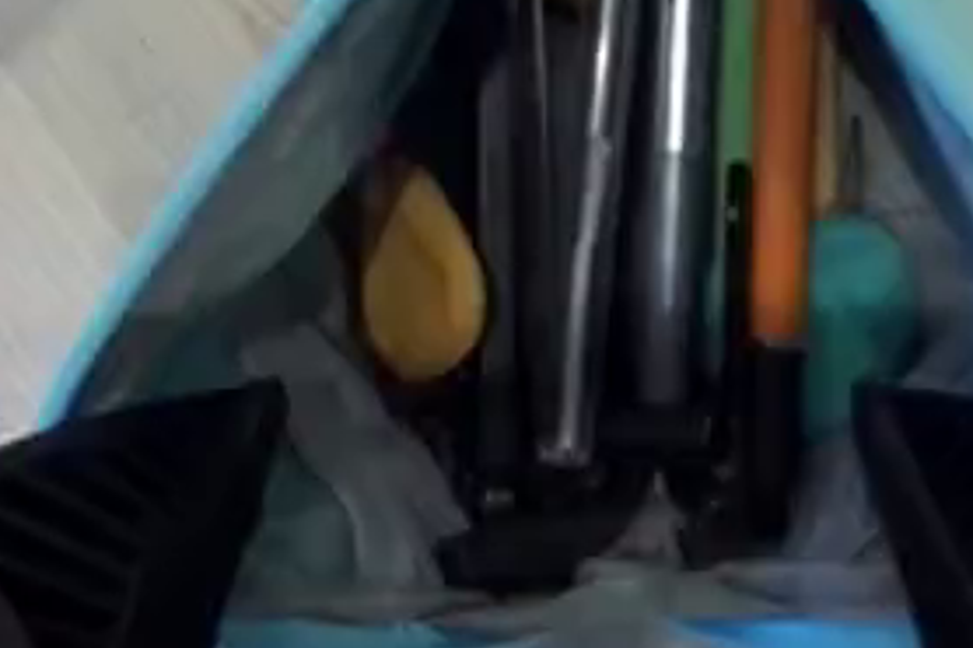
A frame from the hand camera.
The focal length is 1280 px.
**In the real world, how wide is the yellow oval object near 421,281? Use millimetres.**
It's about 20mm across.

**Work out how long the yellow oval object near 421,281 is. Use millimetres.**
around 36mm

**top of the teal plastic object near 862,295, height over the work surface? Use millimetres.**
It reaches 32mm.

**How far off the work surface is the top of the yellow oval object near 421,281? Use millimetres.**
It reaches 43mm.

